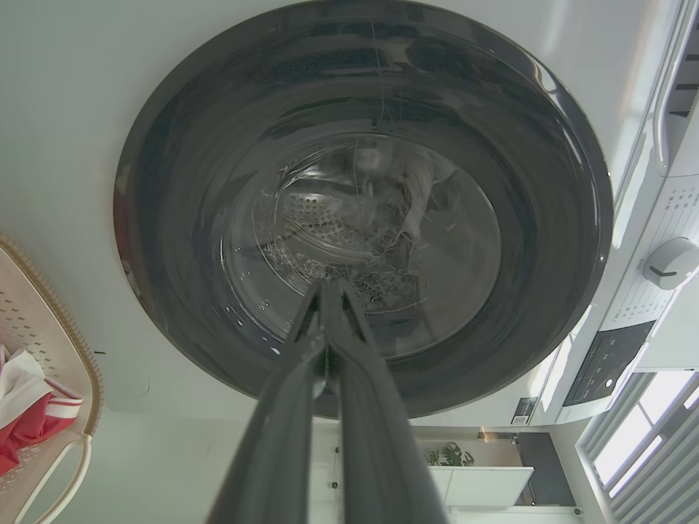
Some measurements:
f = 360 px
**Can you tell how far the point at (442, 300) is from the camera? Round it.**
~0.43 m

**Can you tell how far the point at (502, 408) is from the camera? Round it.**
~0.54 m

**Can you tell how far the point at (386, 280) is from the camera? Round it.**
~0.44 m

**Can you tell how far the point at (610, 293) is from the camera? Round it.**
~0.42 m

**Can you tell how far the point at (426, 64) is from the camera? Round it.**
~0.27 m

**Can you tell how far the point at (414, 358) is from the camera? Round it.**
~0.47 m

